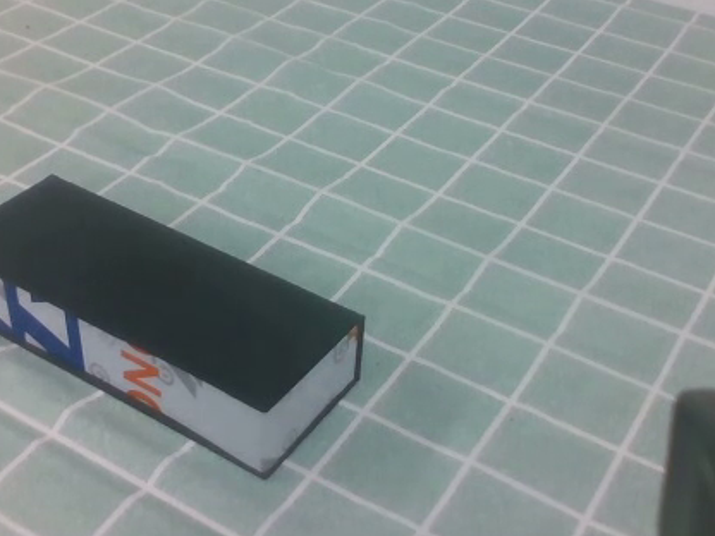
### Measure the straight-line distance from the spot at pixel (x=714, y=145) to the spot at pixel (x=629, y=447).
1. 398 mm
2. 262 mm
2

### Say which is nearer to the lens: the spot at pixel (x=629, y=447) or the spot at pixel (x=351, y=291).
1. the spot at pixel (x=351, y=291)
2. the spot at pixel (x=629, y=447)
2

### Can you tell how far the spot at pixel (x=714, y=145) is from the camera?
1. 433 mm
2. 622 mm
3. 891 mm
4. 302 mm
2

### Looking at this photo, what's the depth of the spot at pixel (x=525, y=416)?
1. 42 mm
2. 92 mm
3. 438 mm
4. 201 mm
3

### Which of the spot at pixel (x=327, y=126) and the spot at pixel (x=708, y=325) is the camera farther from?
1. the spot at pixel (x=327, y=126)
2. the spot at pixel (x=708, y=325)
1

